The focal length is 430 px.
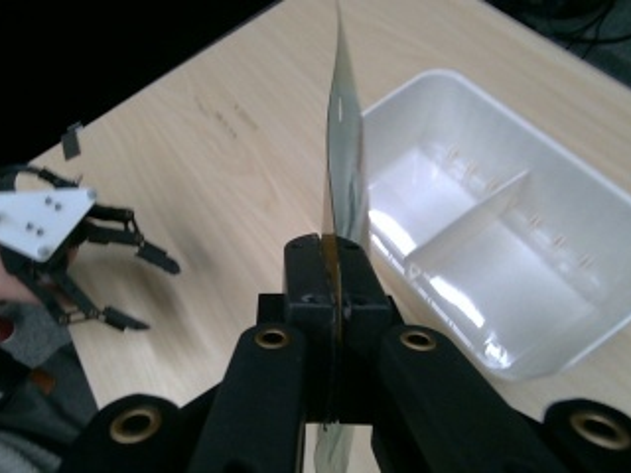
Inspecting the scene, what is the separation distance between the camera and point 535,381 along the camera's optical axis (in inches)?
13.76

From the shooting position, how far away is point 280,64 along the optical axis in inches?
20.86

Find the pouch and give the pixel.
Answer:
[342,129]

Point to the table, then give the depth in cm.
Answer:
(235,87), 52.5 cm

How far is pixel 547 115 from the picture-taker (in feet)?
1.474

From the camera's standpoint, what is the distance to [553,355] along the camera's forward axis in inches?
12.49

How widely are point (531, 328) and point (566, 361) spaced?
0.311 ft

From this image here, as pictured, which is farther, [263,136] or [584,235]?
[263,136]

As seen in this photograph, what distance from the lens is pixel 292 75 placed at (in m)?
0.519

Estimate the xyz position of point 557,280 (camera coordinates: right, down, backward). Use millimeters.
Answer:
(201, 37, -378)

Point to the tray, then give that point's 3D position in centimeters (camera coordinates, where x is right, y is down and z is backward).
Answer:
(539, 247), at (19.2, 0.9, -38.9)

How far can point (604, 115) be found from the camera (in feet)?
1.443

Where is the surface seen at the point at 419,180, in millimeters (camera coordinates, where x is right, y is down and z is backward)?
(101, -56, -437)

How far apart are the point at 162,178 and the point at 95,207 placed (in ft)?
0.487

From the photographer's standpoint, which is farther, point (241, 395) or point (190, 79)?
point (190, 79)

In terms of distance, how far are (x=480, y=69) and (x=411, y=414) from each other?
1.644 feet

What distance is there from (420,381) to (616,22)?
1589 millimetres

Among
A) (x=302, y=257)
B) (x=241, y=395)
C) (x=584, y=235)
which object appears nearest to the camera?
(x=241, y=395)

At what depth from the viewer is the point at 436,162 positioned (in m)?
0.440

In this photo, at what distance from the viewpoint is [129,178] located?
0.490 metres
